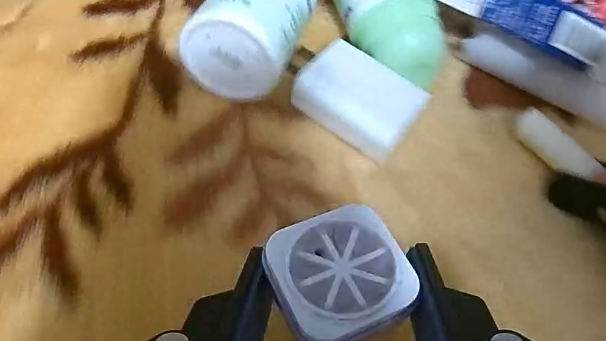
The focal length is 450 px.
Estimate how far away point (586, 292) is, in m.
0.160
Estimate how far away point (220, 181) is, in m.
0.175
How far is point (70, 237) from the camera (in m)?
0.138
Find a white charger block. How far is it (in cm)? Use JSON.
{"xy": [344, 90], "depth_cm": 19.9}
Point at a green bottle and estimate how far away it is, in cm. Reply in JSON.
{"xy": [389, 14], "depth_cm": 21.1}
